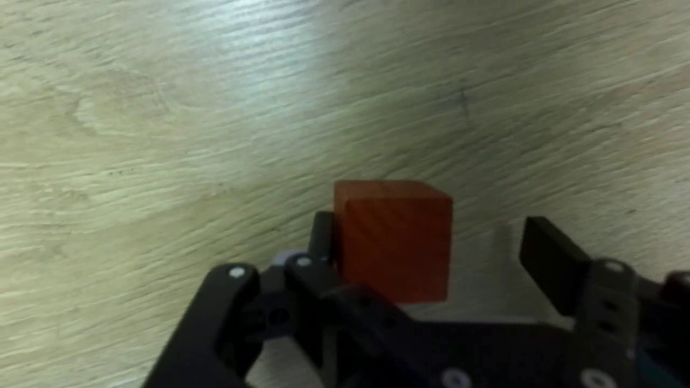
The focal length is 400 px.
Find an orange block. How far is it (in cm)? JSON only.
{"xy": [396, 250], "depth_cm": 13.6}
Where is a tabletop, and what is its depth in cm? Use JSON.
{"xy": [161, 134], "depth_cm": 15.9}
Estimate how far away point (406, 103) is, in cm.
16.8
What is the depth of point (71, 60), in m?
0.151
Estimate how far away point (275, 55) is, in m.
0.159
